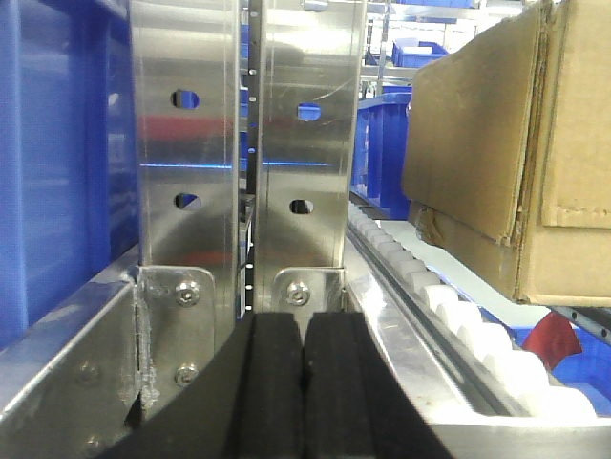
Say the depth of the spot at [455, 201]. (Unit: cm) 42.4 cm from the camera.
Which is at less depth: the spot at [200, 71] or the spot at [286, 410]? The spot at [286, 410] is in front.
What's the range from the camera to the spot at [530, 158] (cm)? Maybe 30.6 cm.
